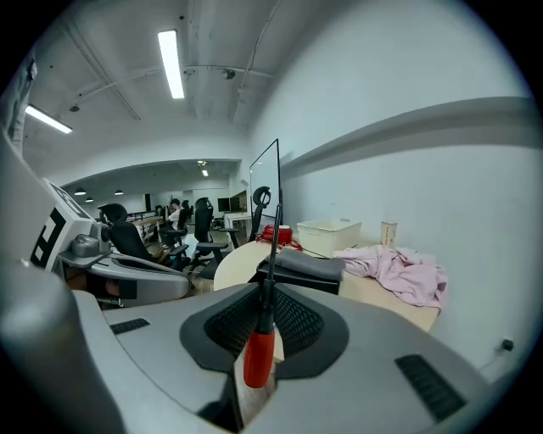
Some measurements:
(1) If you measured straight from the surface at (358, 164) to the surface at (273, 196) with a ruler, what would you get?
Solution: 0.94 metres or so.
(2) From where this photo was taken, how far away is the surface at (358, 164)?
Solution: Its depth is about 0.81 metres.
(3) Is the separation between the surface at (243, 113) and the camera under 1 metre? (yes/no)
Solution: No.
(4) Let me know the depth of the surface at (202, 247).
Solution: Around 0.90 metres.
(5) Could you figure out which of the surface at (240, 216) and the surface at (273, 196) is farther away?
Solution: The surface at (240, 216), I'd say.
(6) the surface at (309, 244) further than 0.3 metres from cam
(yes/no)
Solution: Yes.
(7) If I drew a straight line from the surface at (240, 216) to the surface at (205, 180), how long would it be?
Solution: Close to 2.91 metres.
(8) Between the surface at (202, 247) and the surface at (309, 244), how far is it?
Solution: Just about 0.77 metres.
